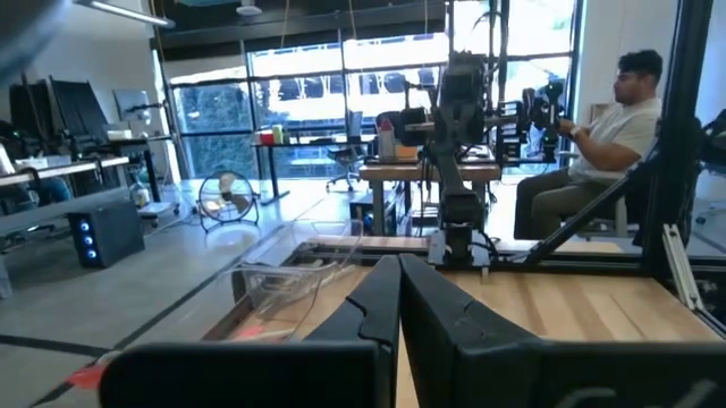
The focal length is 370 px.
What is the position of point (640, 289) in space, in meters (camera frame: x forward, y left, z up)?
(0.651, -0.492, -0.147)

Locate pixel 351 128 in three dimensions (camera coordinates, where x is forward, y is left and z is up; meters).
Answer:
(4.798, 0.187, 1.030)

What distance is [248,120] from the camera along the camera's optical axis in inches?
205.30

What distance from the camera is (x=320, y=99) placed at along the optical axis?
4.961 metres

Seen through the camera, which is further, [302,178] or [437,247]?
[302,178]

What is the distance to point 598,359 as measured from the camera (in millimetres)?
35

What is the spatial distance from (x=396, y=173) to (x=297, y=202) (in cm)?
289.6

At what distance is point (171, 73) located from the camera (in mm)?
5291

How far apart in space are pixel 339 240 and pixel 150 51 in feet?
17.535

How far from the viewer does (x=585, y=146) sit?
5.941 ft

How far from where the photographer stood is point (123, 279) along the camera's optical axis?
281.1 centimetres

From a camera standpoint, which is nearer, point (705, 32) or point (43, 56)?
point (705, 32)

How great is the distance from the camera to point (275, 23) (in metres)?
4.837

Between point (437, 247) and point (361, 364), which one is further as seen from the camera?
point (437, 247)

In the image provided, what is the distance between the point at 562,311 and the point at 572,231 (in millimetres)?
176

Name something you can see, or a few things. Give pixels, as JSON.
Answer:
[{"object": "person", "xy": [613, 125]}]

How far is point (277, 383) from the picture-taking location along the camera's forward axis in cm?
3.6

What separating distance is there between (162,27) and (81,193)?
9.984 feet
